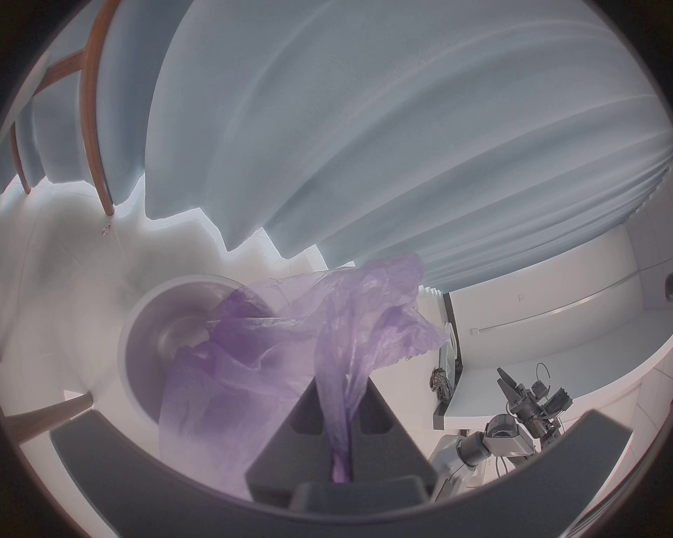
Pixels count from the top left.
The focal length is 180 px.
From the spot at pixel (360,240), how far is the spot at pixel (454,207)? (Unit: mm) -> 289
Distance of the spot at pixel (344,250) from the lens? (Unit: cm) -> 61.3
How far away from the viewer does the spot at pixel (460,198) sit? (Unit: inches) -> 15.1
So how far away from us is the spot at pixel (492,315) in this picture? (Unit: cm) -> 162.4
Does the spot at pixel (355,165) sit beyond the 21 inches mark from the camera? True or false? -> false
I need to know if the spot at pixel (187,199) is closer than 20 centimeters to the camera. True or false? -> false
